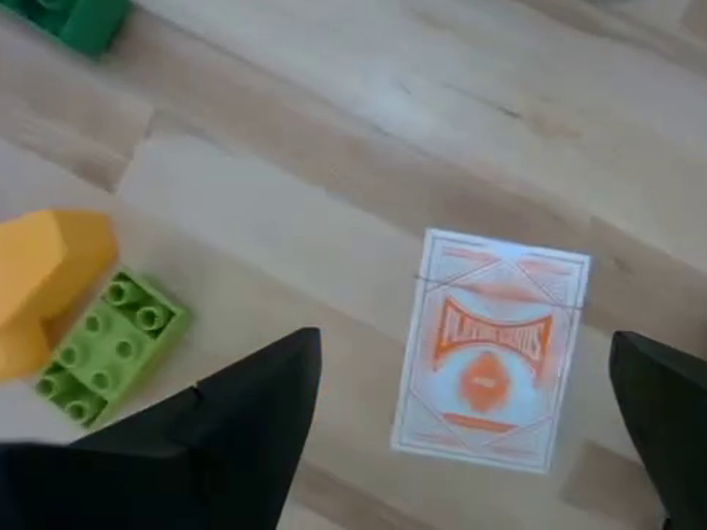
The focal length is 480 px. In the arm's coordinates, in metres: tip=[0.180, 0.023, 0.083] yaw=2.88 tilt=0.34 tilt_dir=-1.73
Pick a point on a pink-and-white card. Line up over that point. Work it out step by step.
Pink-and-white card: pixel (495, 346)
Going straight down, the gripper lands at: (456, 304)
Gap right in the picture ≈ 0.016 m
Gap up in the picture ≈ -0.018 m
Picture right, in the arm's axes = (cos(yaw), sin(yaw)) = (cos(2.88), sin(2.88)) = (-0.966, 0.259)
Picture up, in the arm's axes = (-sin(yaw), cos(yaw)) = (-0.259, -0.966)
Move = gap right * picture right + gap up * picture up = 0.016 * (-0.966, 0.259) + (-0.018) * (-0.259, -0.966) = (-0.011, 0.022) m
New position = tip + move = (0.180, 0.023) + (-0.011, 0.022) = (0.169, 0.045) m
Distance to move = sqrt((-0.011)^2 + 0.022^2) = 0.025 m
Lined up to begin with (within 0.02 m)? 0.025 >= 0.02, so no
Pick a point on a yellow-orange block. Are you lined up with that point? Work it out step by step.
Yellow-orange block: pixel (25, 287)
Going straight down, the gripper lands at: (456, 304)
Gap right in the picture ≈ -0.166 m
Gap up in the picture ≈ 0.007 m
Picture right, in the arm's axes = (cos(yaw), sin(yaw)) = (cos(2.88), sin(2.88)) = (-0.966, 0.259)
Picture up, in the arm's axes = (-sin(yaw), cos(yaw)) = (-0.259, -0.966)
Move = gap right * picture right + gap up * picture up = -0.166 * (-0.966, 0.259) + 0.007 * (-0.259, -0.966) = (0.159, -0.050) m
New position = tip + move = (0.180, 0.023) + (0.159, -0.050) = (0.339, -0.027) m
Distance to move = sqrt(0.159^2 + (-0.050)^2) = 0.167 m
Lined up (within 0.02 m)? 0.167 >= 0.02, so no
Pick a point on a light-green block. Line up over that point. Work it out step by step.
Light-green block: pixel (111, 351)
Going straight down, the gripper lands at: (456, 304)
Gap right in the picture ≈ -0.139 m
Gap up in the picture ≈ -0.018 m
Picture right, in the arm's axes = (cos(yaw), sin(yaw)) = (cos(2.88), sin(2.88)) = (-0.966, 0.259)
Picture up, in the arm's axes = (-sin(yaw), cos(yaw)) = (-0.259, -0.966)
Move = gap right * picture right + gap up * picture up = -0.139 * (-0.966, 0.259) + (-0.018) * (-0.259, -0.966) = (0.139, -0.019) m
New position = tip + move = (0.180, 0.023) + (0.139, -0.019) = (0.319, 0.004) m
Distance to move = sqrt(0.139^2 + (-0.019)^2) = 0.140 m
Lined up to begin with (within 0.02 m)? 0.140 >= 0.02, so no
